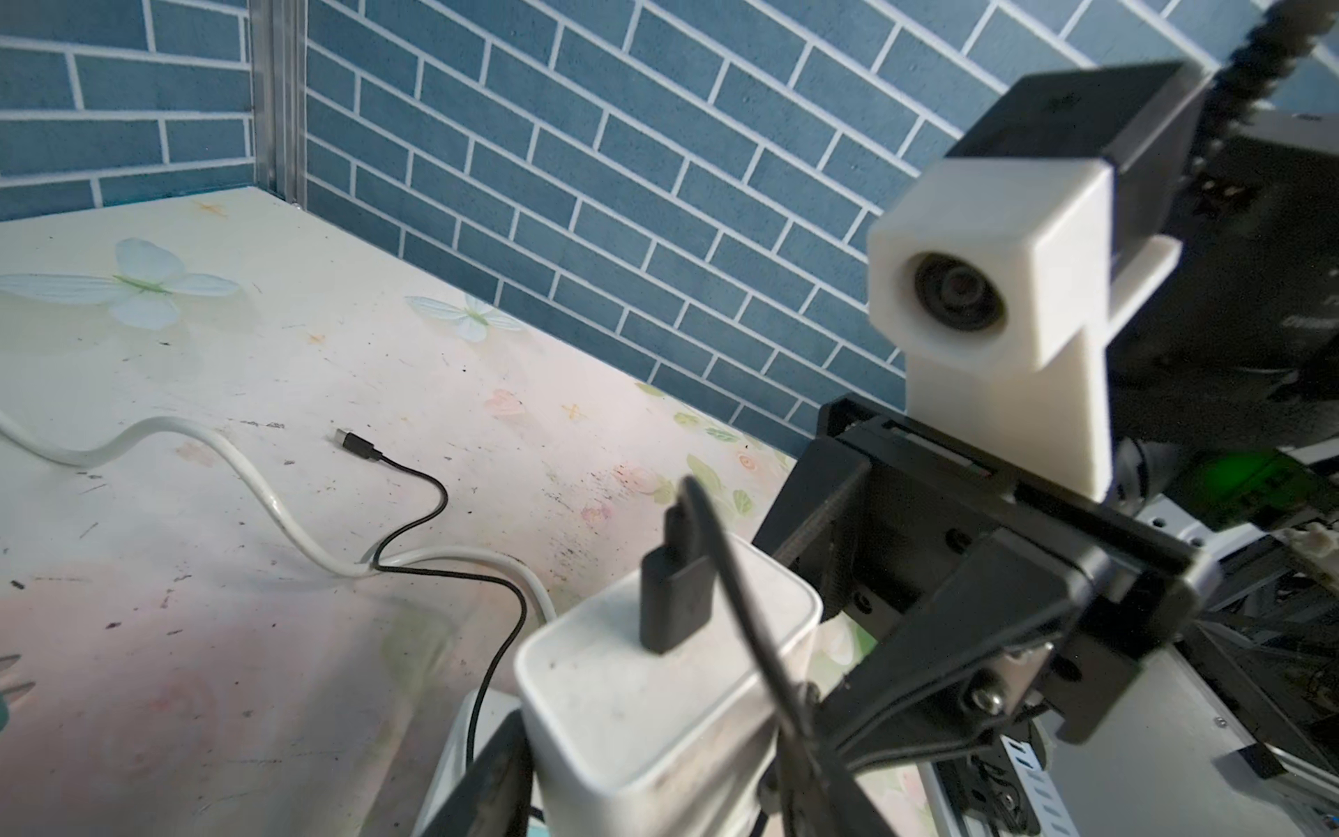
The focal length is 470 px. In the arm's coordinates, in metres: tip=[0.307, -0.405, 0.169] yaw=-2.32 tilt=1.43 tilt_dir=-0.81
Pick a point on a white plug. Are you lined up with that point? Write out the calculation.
White plug: pixel (623, 710)
Going straight down, the gripper lands: below the image
Error right in the image ≈ -0.013 m
Error up in the image ≈ -0.008 m (as if seen from straight overhead; perspective puts the point's pixel above the landing spot)
Image right, in the arm's axes = (cos(yaw), sin(yaw)) = (cos(-2.32), sin(-2.32)) = (-0.681, -0.732)
Image up, in the arm's axes = (-sin(yaw), cos(yaw)) = (0.732, -0.681)
Move = error right × image right + error up × image up = -0.013 × (-0.681, -0.732) + (-0.008) × (0.732, -0.681) = (0.003, 0.015) m
Target = tip + move = (0.307, -0.405) + (0.003, 0.015) = (0.310, -0.390) m
Length of the move = √(0.003² + 0.015²) = 0.015 m
Lined up (within 0.02 m)? 0.015 < 0.02, so yes
